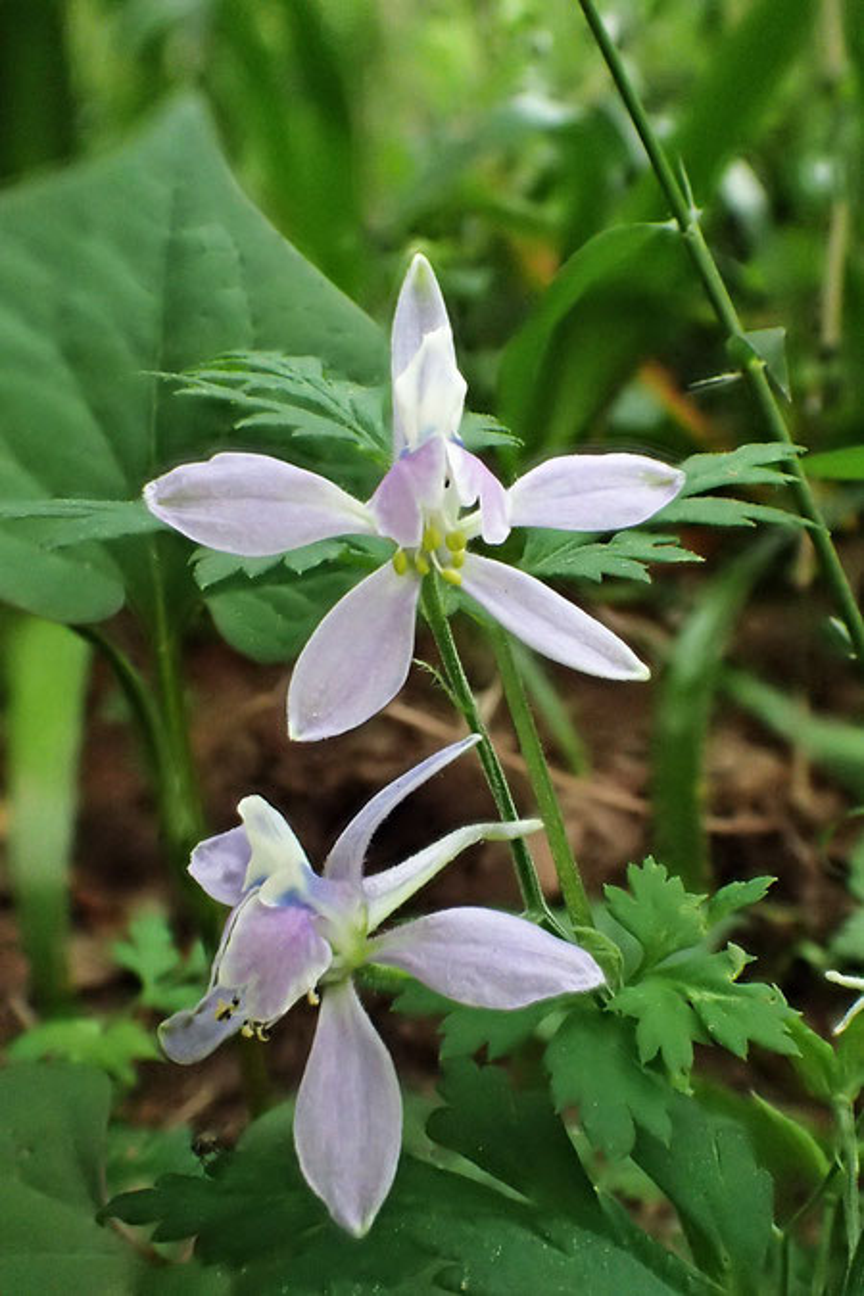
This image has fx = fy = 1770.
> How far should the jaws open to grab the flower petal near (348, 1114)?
0.5 cm
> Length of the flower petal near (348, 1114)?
1.1 cm
